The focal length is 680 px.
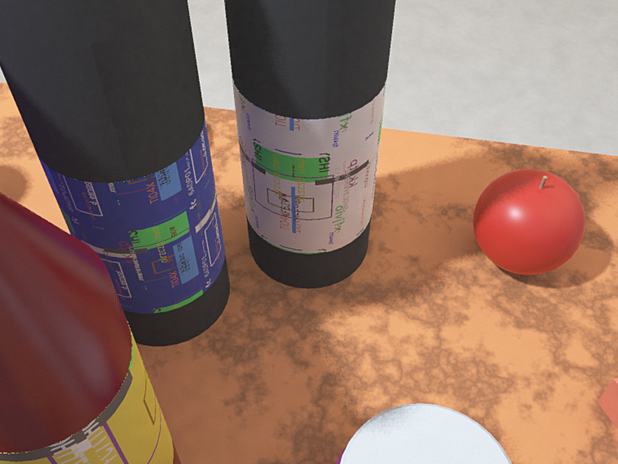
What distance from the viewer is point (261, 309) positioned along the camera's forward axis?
1.523ft

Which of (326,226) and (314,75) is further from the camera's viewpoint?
(326,226)

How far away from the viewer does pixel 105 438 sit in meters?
0.269

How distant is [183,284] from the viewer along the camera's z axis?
404 millimetres

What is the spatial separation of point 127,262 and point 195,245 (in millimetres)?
39

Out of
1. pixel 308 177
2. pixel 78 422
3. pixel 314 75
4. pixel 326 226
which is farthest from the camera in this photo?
pixel 326 226

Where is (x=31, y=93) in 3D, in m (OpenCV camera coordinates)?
(-0.119, -0.059, 0.290)

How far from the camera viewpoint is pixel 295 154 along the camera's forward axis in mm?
376

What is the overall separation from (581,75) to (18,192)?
72.21 inches

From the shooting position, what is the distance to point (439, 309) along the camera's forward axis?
46.5 centimetres

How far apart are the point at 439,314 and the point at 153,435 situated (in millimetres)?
223

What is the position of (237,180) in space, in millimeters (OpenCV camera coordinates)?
(-57, -41, 541)

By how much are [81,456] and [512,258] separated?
0.298m

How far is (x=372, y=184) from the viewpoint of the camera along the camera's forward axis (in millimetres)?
432

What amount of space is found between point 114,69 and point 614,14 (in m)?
2.284

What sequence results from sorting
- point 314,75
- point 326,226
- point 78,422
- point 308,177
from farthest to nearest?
1. point 326,226
2. point 308,177
3. point 314,75
4. point 78,422

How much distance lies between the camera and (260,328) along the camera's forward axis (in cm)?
45.4

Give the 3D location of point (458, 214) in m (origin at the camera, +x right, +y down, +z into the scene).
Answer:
(0.115, -0.014, 0.520)

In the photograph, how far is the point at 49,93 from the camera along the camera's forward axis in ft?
0.937

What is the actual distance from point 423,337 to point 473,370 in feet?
0.126

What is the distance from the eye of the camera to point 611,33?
2124mm
